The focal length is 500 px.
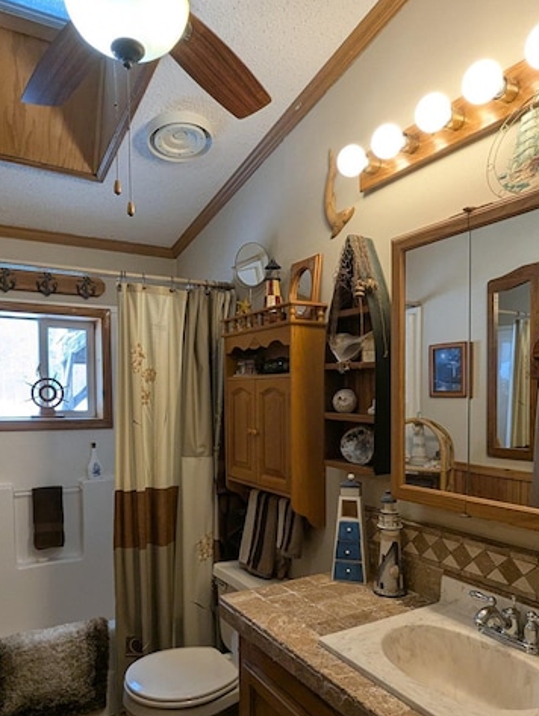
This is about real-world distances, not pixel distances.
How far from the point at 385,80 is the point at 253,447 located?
1320 millimetres

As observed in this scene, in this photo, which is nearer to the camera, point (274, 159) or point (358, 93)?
point (358, 93)

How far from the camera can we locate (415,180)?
1615 millimetres

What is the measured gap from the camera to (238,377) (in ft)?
6.89

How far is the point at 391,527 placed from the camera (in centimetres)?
146

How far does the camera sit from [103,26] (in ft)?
3.38

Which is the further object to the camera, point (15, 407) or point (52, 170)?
point (15, 407)

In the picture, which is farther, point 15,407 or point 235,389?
point 15,407

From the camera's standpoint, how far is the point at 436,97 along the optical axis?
148cm

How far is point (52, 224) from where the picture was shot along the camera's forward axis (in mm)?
2799

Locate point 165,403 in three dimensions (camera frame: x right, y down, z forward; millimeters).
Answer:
(-487, 232, 2324)

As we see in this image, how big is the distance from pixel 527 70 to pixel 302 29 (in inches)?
31.8

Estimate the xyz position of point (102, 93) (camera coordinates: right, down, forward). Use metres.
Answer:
(-0.70, -1.07, 2.24)

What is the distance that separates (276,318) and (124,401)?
833mm

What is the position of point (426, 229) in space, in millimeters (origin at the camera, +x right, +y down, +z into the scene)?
(428, -336, 1454)

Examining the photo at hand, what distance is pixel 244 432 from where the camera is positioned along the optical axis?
2.05 metres

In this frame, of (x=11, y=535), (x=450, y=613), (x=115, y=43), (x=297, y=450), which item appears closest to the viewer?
(x=115, y=43)

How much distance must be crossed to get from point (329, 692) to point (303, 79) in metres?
1.99

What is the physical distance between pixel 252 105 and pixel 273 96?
57 centimetres

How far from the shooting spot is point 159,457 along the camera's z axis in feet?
7.46

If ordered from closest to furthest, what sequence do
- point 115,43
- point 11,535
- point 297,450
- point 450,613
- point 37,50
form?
point 115,43, point 450,613, point 297,450, point 37,50, point 11,535

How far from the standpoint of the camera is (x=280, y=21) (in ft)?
5.84

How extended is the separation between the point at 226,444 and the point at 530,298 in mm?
1372
